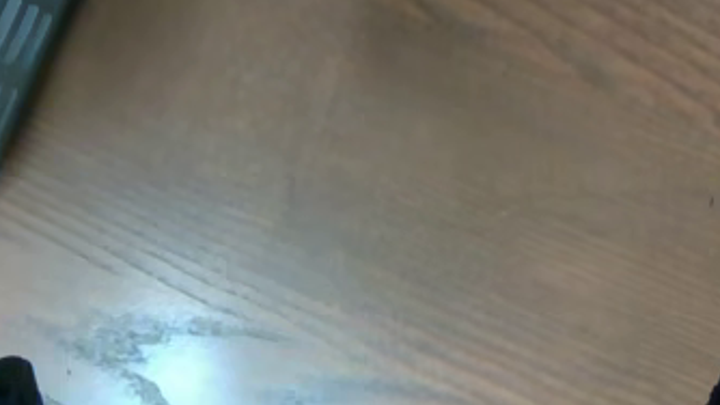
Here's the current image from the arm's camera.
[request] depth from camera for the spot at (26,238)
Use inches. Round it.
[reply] 14
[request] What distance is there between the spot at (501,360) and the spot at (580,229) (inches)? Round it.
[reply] 3
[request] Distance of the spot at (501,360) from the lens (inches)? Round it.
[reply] 15
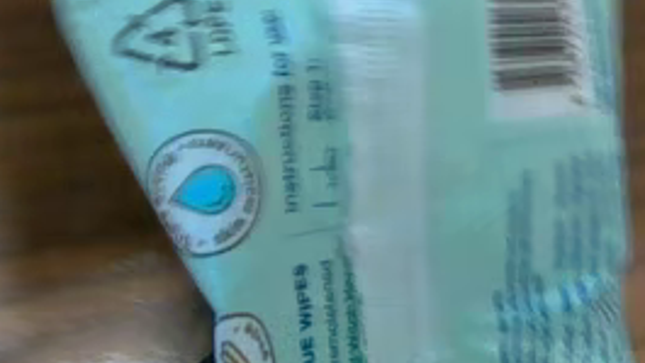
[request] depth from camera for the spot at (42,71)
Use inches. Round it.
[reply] 5
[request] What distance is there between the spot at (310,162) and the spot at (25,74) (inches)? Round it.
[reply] 2
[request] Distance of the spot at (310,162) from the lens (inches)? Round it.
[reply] 3
